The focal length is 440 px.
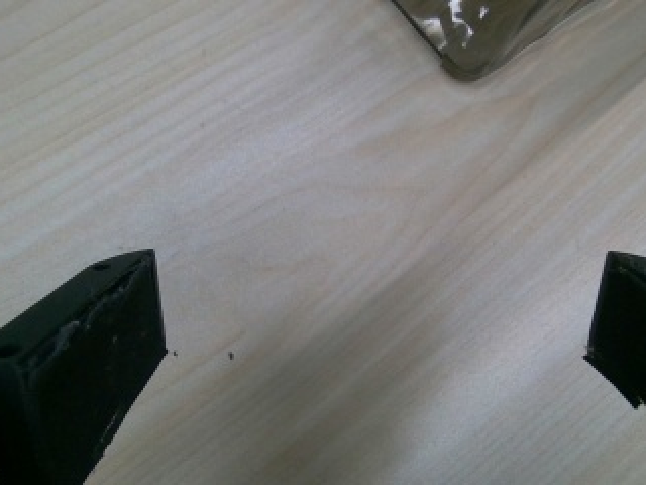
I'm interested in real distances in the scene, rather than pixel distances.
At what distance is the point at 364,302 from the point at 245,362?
0.04 m

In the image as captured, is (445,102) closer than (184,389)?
No

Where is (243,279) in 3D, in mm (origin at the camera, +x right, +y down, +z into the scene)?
(-25, 12, 138)

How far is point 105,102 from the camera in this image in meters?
0.15

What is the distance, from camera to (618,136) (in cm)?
15.3

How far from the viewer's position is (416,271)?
141mm

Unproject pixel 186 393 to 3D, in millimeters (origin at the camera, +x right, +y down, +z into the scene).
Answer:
(-40, 44, 131)

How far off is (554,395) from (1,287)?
0.568 ft

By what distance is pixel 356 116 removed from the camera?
0.493ft

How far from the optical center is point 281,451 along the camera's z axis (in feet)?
0.42

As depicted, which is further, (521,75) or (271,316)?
(521,75)

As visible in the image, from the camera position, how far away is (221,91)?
0.15 meters

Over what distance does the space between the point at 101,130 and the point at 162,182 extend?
2.7cm

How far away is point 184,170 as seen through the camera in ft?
0.47

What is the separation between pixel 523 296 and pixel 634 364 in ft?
0.21

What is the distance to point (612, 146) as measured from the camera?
0.15 m
